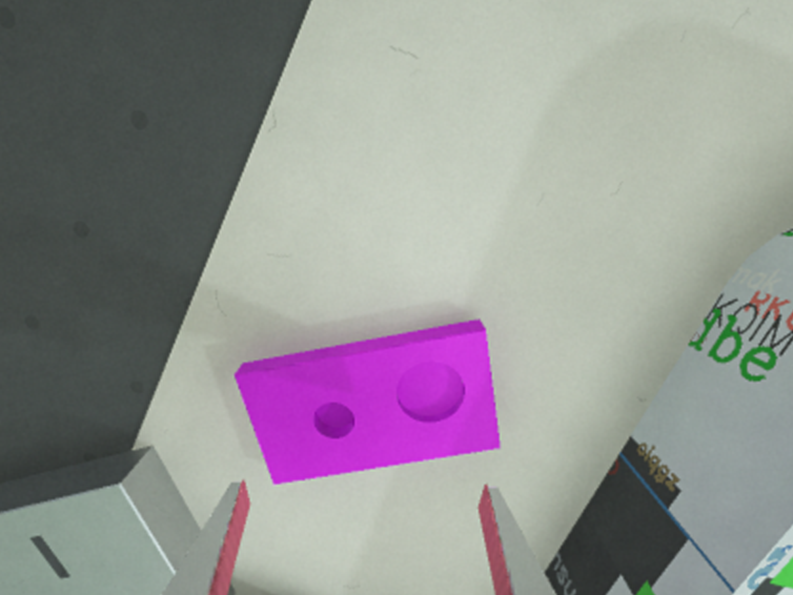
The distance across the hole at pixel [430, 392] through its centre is 22 mm.
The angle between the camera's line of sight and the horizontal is 74 degrees.
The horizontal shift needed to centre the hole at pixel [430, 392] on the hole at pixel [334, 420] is 33 mm.
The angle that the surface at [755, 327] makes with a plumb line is 0 degrees.
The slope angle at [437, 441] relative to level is 0 degrees.
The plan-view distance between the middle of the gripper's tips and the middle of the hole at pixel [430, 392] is 23 mm.
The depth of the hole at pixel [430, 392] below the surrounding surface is 4 mm.
